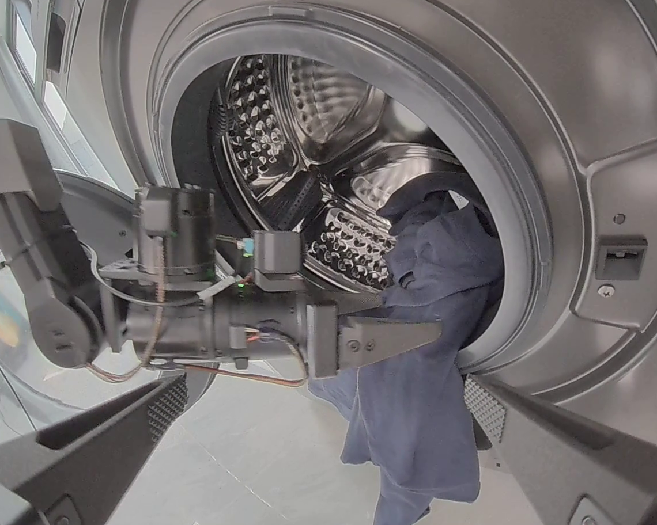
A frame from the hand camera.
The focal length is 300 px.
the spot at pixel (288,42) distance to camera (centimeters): 10.5
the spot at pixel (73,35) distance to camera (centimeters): 16.5
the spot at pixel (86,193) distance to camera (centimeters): 26.3
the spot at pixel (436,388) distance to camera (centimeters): 22.3
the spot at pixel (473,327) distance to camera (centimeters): 22.5
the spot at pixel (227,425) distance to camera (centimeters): 67.9
